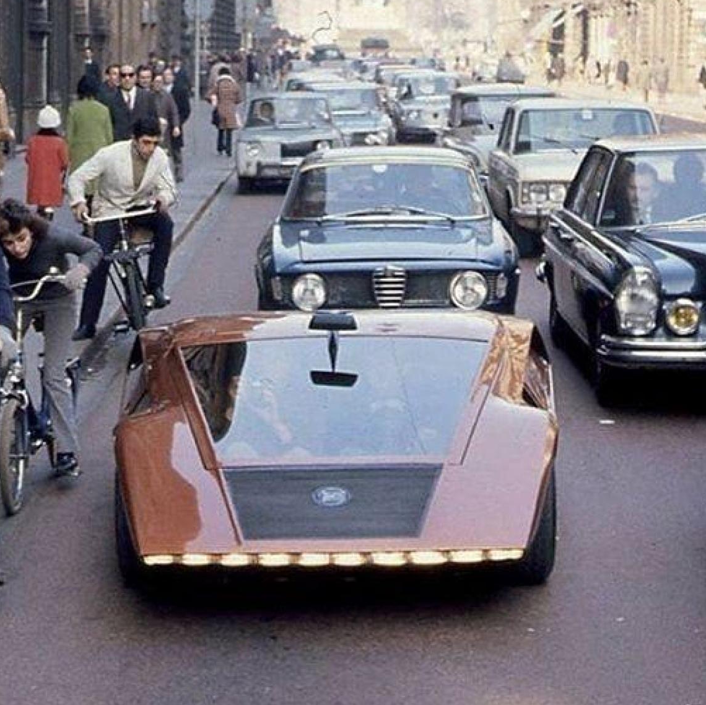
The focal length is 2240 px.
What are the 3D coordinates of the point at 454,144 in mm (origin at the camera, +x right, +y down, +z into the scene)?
(1331, -2730, 29371)

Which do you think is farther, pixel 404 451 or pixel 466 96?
pixel 466 96

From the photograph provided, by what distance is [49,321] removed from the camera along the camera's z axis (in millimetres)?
9998

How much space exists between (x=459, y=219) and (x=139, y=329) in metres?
2.24

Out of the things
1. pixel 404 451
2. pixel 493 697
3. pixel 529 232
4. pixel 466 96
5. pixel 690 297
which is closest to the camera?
pixel 493 697

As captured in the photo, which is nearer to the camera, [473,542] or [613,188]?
[473,542]

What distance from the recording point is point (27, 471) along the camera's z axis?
34.9 feet

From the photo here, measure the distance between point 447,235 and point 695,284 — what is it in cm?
267

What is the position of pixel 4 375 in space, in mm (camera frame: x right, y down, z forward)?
(-1481, 96, 9510)

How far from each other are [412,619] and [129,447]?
1.28 meters

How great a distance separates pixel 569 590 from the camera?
327 inches

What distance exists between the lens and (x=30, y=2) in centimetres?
3540

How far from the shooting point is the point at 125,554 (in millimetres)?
8002

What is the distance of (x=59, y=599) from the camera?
8.25 m

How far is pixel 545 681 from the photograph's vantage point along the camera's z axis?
279 inches

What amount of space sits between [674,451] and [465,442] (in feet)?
11.1

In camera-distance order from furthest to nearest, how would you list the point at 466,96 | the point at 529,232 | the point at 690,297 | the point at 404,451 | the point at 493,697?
the point at 466,96
the point at 529,232
the point at 690,297
the point at 404,451
the point at 493,697

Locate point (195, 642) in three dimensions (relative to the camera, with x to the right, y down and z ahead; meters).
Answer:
(-0.53, 0.98, 7.59)

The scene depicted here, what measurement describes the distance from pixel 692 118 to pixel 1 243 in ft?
171

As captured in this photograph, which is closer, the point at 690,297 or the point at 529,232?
the point at 690,297

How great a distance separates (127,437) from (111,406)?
4.45 meters

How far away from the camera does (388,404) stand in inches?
335

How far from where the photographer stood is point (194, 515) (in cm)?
777
